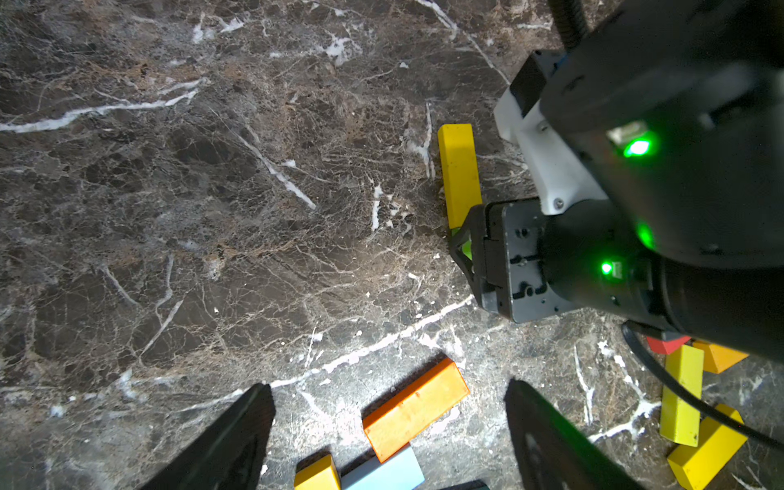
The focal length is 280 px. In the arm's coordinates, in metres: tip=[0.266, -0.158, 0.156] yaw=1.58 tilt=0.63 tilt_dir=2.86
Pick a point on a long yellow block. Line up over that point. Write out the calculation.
Long yellow block: pixel (455, 135)
Going straight down, the gripper lands at: (351, 325)
Error right in the picture ≈ 0.092 m
Error up in the picture ≈ 0.159 m
Picture right, in the arm's axes = (cos(yaw), sin(yaw)) = (cos(1.58), sin(1.58)) = (-0.009, 1.000)
Picture up, in the arm's axes = (-sin(yaw), cos(yaw)) = (-1.000, -0.009)
Move = error right × picture right + error up × picture up = 0.092 × (-0.009, 1.000) + 0.159 × (-1.000, -0.009) = (-0.160, 0.091) m
Target = tip + move = (0.266, -0.158) + (-0.160, 0.091) = (0.106, -0.067) m
Distance to move = √((-0.160)² + 0.091²) = 0.184 m
Already lined up (within 0.02 m)? 0.184 ≥ 0.02, so no
